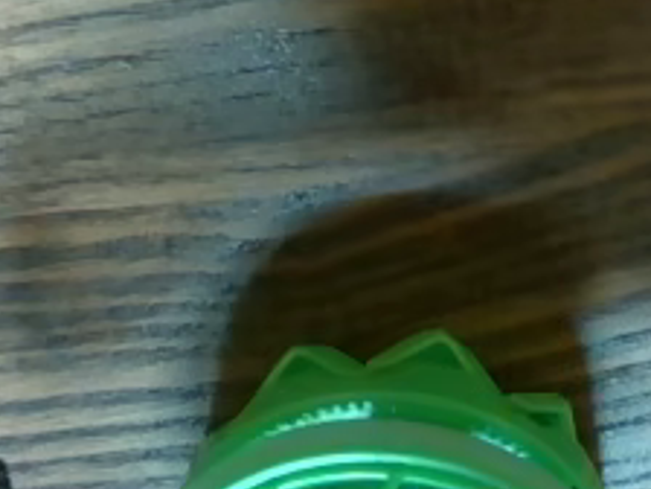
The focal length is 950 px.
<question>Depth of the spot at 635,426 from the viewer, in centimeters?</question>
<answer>11.0 cm</answer>
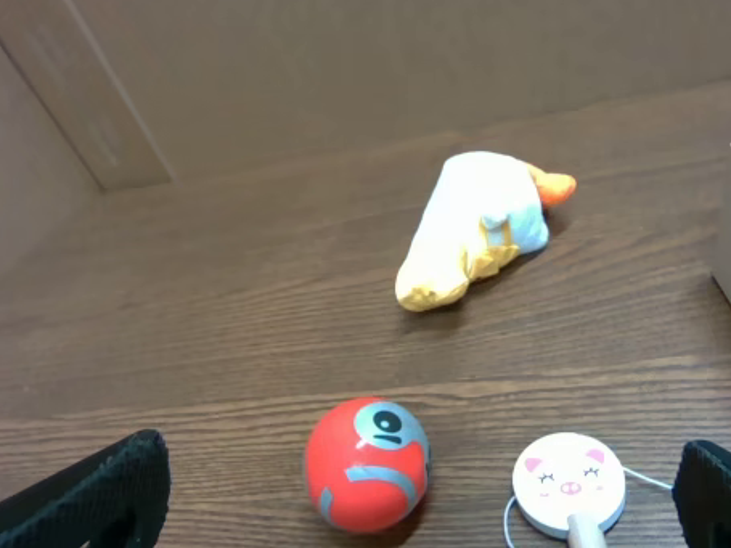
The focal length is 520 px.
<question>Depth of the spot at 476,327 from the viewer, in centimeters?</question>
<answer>33.6 cm</answer>
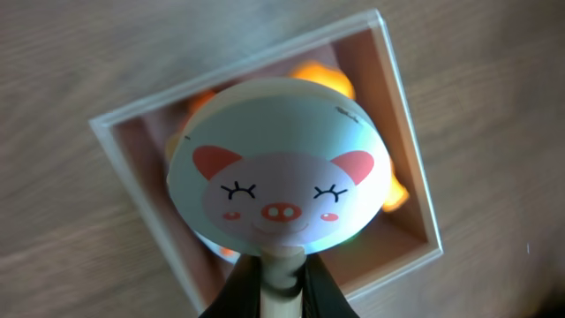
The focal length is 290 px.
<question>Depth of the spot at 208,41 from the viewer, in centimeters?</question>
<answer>25.2 cm</answer>
